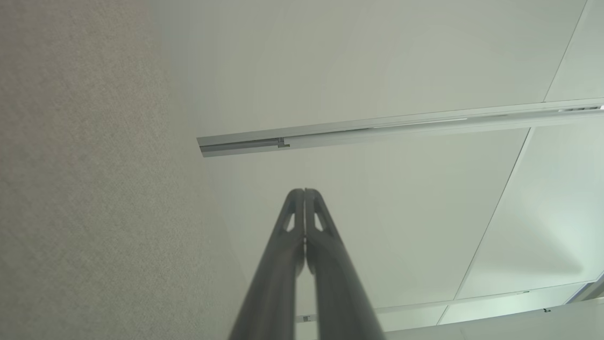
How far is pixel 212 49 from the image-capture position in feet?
1.934

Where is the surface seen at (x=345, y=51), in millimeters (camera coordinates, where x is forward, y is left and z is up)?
(609, -101, 274)

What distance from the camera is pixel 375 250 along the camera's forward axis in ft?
3.226

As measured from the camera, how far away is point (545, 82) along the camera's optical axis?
26.52 inches

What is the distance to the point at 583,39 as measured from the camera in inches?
24.26

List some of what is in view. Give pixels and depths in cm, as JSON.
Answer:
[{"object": "metal rail", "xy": [394, 125], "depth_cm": 72.3}]

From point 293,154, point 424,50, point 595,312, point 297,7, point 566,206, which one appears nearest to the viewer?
point 297,7

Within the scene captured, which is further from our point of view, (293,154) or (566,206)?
(566,206)

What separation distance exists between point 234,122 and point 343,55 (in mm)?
316

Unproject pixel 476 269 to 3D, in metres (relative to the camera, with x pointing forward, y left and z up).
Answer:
(1.084, -0.754, -0.431)

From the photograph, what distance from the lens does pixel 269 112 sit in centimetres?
67.7

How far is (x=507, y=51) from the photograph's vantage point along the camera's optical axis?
0.627m

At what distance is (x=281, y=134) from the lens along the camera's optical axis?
0.712 metres

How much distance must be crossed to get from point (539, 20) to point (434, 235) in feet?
2.333

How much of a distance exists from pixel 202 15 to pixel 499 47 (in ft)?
2.273

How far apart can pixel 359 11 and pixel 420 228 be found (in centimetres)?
73.6

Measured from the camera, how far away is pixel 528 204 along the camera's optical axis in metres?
0.903

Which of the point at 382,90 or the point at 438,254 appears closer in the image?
the point at 382,90
